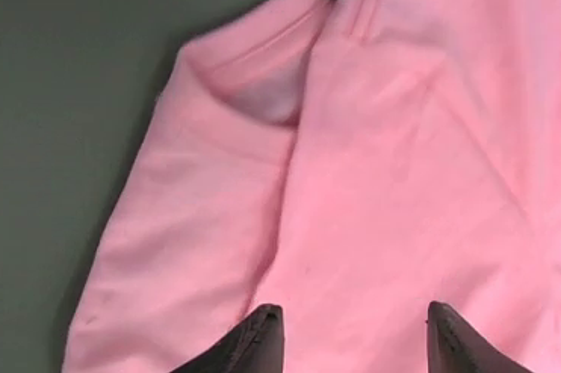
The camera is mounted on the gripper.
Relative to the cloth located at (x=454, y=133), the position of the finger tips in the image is lower.
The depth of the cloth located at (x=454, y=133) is 262 millimetres.
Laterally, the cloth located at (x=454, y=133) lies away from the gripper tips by 44 millimetres to the right.
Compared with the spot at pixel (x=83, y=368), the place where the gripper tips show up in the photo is higher.
